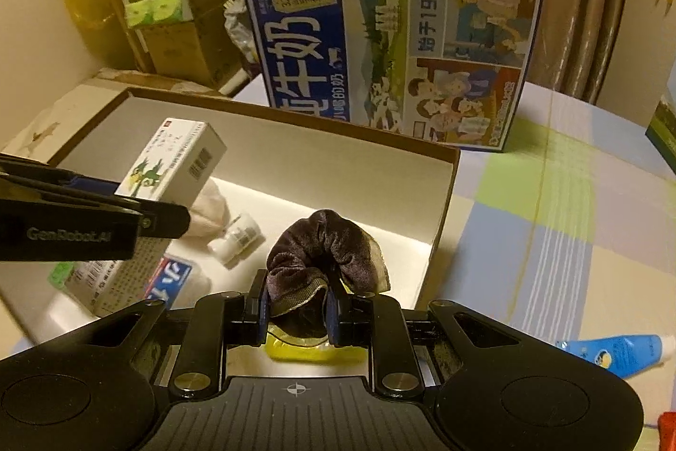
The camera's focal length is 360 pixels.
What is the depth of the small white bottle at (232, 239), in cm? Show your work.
Physical span: about 4.9 cm
Edge pixels: (214, 256), (254, 221)
Span in pixels = sqrt((254 - 214)^2 + (256 - 221)^2) = 53 px
Depth = focal length * physical span / span in pixels = 360 * 4.9 / 53 = 33.3 cm
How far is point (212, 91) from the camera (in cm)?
109.9
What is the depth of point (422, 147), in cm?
23.5
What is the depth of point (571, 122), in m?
0.392
